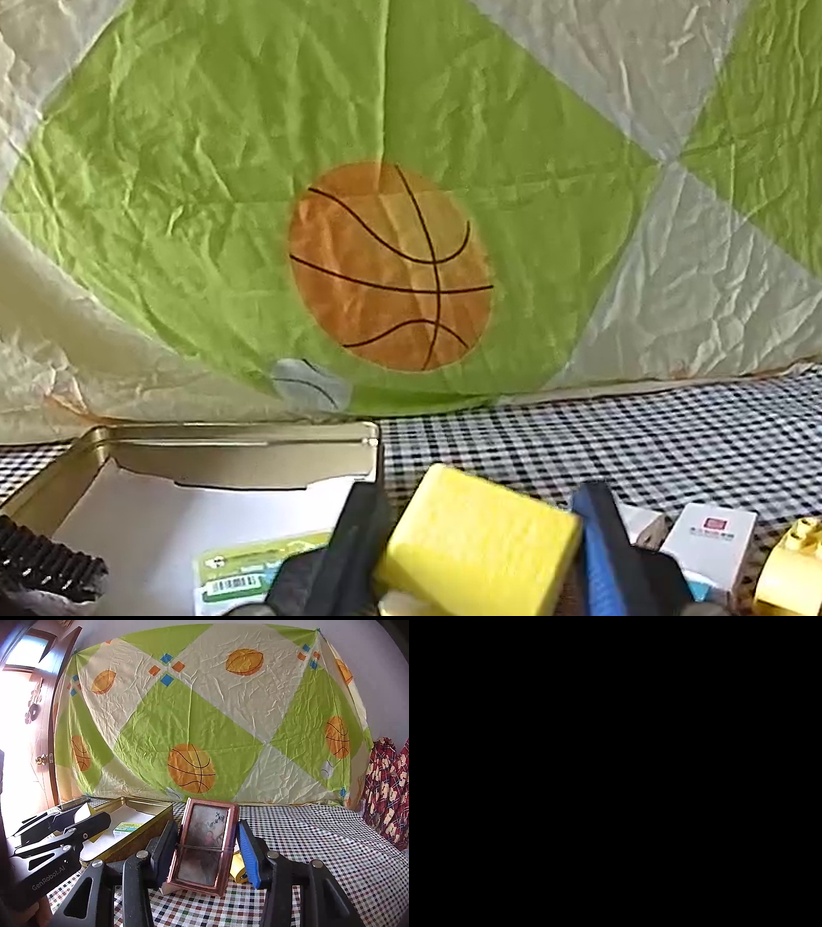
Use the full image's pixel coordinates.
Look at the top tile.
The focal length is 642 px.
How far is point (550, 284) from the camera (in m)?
0.510
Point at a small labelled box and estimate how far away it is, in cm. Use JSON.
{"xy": [246, 565], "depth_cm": 25.8}
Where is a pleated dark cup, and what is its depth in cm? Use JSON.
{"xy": [31, 570], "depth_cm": 21.5}
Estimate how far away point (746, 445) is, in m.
0.454
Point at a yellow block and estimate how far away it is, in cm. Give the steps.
Position in the image: (482, 565)
Endpoints: (389, 538), (558, 602)
Size in pixels = sqrt((558 - 389)^2 + (602 - 538)^2) = 181 px
Real size: about 2.9 cm
Distance from the camera = focal length * real size / size in pixels = 642 * 2.9 / 181 = 10.3 cm
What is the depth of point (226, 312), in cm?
44.8
